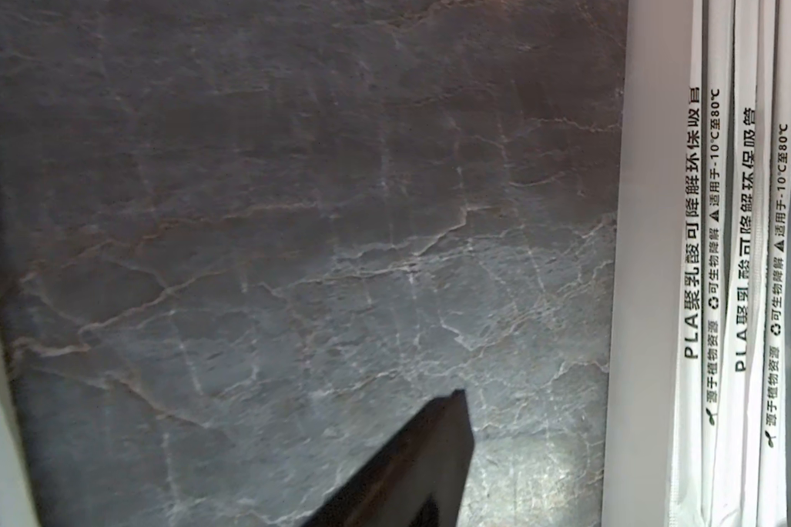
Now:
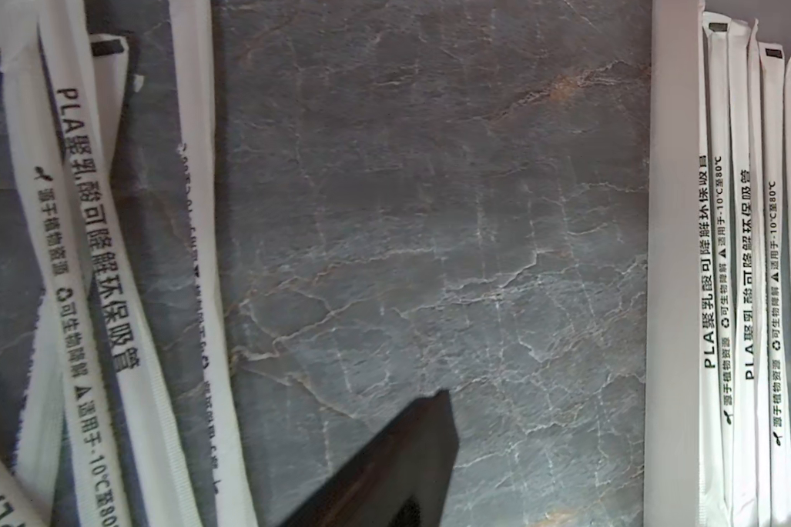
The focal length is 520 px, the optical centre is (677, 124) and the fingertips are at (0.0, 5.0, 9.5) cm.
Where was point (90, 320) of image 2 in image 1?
out of view
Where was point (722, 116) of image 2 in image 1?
[724, 35]
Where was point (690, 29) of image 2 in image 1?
out of view
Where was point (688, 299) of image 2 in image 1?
[668, 273]
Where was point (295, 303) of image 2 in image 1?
[110, 277]
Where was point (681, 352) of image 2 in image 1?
[655, 338]
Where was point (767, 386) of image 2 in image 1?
[761, 378]
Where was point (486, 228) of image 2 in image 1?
[394, 177]
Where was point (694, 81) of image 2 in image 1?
out of view
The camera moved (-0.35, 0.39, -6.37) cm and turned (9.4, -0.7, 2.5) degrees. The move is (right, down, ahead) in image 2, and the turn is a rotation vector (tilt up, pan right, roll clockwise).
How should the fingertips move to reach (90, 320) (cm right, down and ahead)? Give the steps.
Match in image 1: out of view, so can't triangulate
Depth ≈ 16.9 cm
Right of the camera ≈ -19.2 cm
Down from the camera ≈ 6.0 cm
Offset = (right, down, depth) − fingertips = (-19.2, 6.0, 16.9) − (0.0, 5.0, 9.5) = (-19.2, 1.0, 7.4) cm
Would the fingertips close on that exact spot? no
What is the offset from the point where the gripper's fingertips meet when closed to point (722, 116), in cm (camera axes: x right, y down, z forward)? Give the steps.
Match in image 1: (724, 35)
Lens distortion: small
Without the rotation = (724, 35) rotated by (-9.4, 0.7, -2.5) degrees = (728, 119)
Shift in x = 728 − 722 = 6 px, too small to triangulate
Depth ≈ 26.3 cm
Right of the camera = (x − centre x) × depth ÷ focal length = (722 − 677) × 26.3 ÷ 520 = 2.3 cm
Down from the camera = (y − centre y) × depth ÷ focal length = (116 − 124) × 26.3 ÷ 520 = -0.4 cm
Offset = (right, down, depth) − fingertips = (2.3, -0.4, 26.3) − (0.0, 5.0, 9.5) = (2.3, -5.4, 16.8) cm
Would the fingertips close on that exact spot? no
